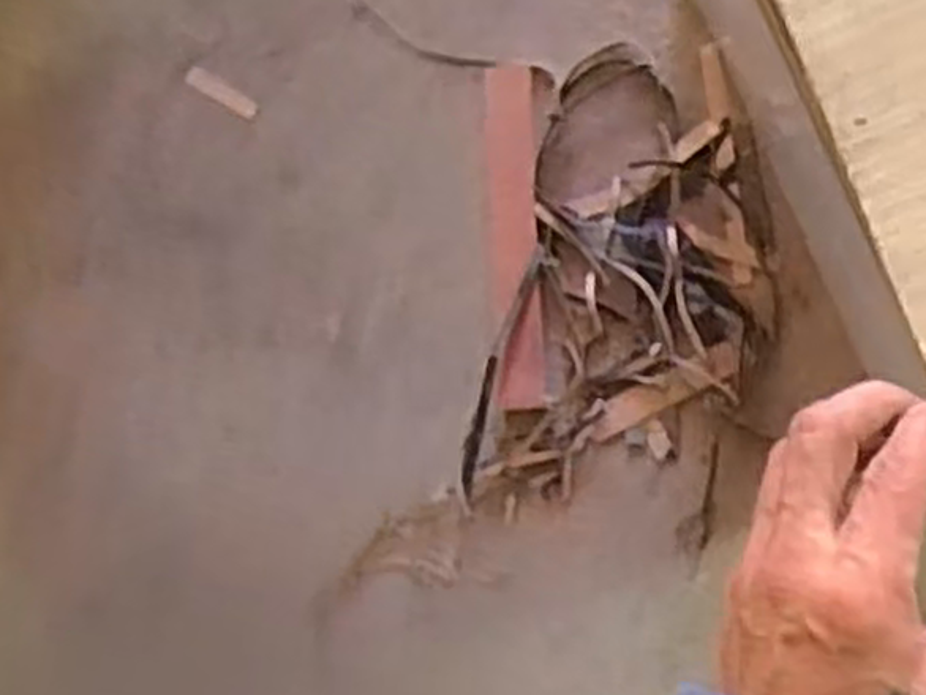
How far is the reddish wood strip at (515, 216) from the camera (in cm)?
124.0
